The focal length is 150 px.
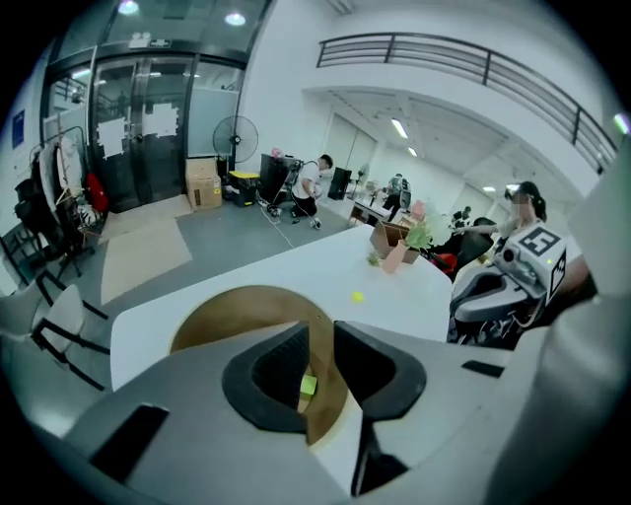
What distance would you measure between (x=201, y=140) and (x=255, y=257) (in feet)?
8.092

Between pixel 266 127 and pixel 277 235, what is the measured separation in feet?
7.548

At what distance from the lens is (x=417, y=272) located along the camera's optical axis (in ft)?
2.008

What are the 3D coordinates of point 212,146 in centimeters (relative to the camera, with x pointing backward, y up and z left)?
(-203.8, 190.7, 196.2)

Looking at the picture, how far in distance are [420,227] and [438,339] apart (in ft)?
1.173

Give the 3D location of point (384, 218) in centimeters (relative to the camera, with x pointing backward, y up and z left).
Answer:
(-231.0, 52.7, -106.0)

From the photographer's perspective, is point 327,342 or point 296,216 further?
point 296,216

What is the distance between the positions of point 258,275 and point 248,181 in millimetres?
2176

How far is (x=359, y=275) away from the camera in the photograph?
504 mm

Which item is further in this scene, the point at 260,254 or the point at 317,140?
the point at 317,140

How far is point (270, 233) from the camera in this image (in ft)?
6.326

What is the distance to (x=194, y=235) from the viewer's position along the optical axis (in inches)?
57.72

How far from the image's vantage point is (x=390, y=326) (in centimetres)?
36.4

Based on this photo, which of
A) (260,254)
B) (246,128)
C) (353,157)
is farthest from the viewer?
(353,157)

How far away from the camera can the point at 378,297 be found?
443 millimetres

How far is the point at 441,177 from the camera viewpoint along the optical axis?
4503mm

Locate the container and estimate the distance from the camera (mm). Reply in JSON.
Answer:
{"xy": [246, 313], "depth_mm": 178}

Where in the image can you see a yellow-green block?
(309, 385)

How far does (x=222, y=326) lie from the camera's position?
0.155 m
